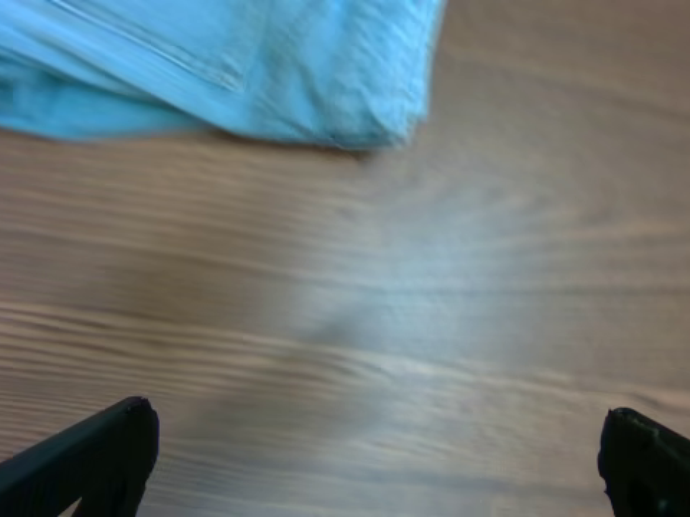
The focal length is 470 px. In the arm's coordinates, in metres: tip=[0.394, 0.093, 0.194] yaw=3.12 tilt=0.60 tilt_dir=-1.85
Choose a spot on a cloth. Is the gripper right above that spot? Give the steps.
Cloth: at (286, 71)
Spot straight below the gripper: (325, 351)
Gap right in the picture ≈ -0.027 m
Gap up in the picture ≈ 0.158 m
Picture right, in the arm's axes = (cos(yaw), sin(yaw)) = (cos(3.12), sin(3.12)) = (-1.000, 0.022)
Picture up, in the arm's axes = (-sin(yaw), cos(yaw)) = (-0.022, -1.000)
Move = gap right × picture right + gap up × picture up = -0.027 × (-1.000, 0.022) + 0.158 × (-0.022, -1.000) = (0.024, -0.159) m
Target = tip + move = (0.394, 0.093) + (0.024, -0.159) = (0.418, -0.066) m
Distance to move = √(0.024² + (-0.159)²) = 0.161 m
Lined up (within 0.02 m)? 0.161 ≥ 0.02, so no
